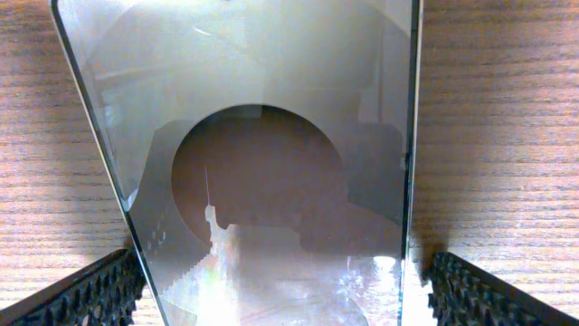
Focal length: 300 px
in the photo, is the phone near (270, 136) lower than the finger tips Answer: No
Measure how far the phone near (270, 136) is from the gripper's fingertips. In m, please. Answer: About 0.047 metres
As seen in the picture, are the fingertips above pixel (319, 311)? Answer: Yes
